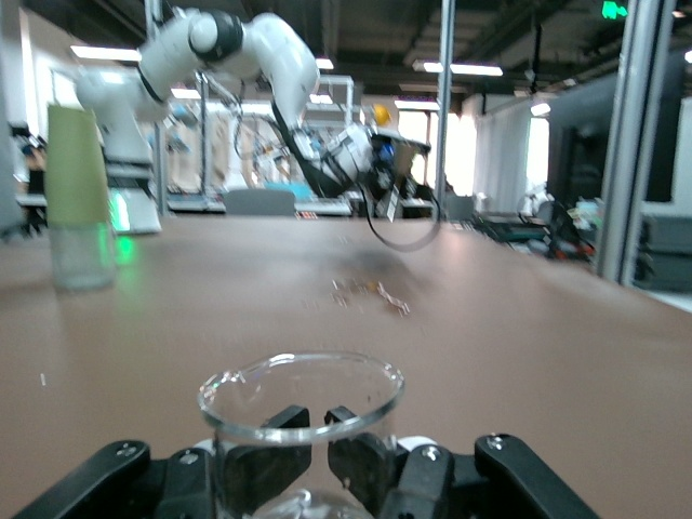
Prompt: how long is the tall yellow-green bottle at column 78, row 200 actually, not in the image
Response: 22.8 cm

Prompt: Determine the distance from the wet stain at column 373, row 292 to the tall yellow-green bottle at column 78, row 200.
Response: 39.9 cm

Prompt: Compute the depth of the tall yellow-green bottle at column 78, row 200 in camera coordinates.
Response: 52.0 cm

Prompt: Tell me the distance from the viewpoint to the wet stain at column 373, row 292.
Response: 59.1 cm

